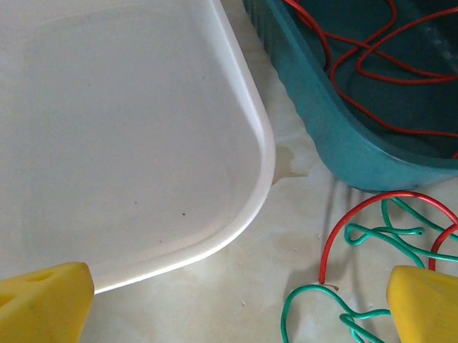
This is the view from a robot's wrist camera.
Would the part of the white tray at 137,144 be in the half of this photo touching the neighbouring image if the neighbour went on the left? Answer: yes
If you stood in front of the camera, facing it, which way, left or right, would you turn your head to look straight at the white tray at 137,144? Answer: right
